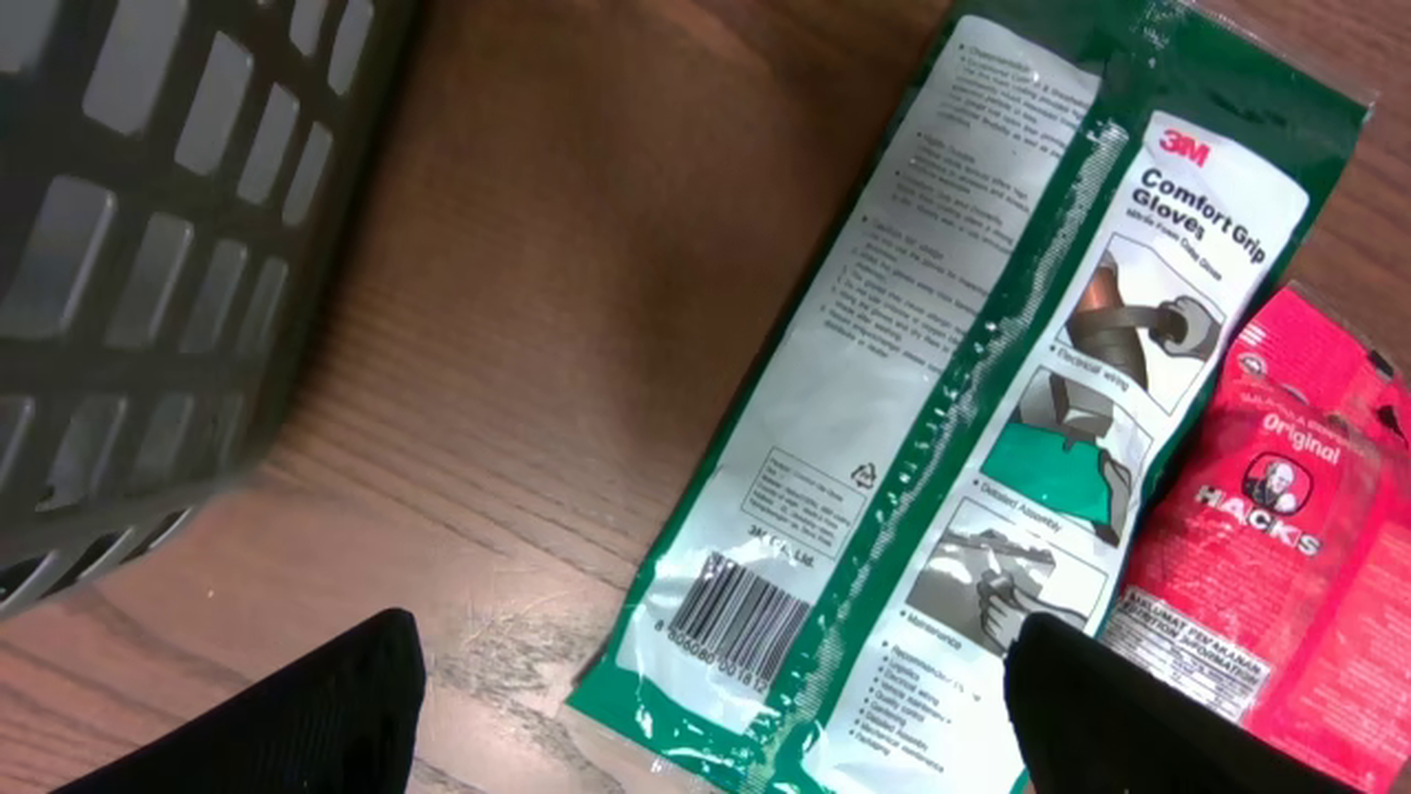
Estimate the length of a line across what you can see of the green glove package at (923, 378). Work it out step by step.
True size ~ 12.6 cm
Edge pixels: (793, 307), (1142, 499)
Size in the image = sqrt((1142 - 793)**2 + (499 - 307)**2) = 398 px
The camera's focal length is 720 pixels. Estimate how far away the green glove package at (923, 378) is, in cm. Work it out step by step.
Depth = focal length * true size / size in the image = 720 * 12.6 / 398 = 22.8 cm
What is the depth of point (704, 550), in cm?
22.8
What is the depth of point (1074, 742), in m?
0.080
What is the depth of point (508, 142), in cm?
24.0
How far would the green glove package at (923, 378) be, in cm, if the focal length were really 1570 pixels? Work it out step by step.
Depth = focal length * true size / size in the image = 1570 * 12.6 / 398 = 49.7 cm
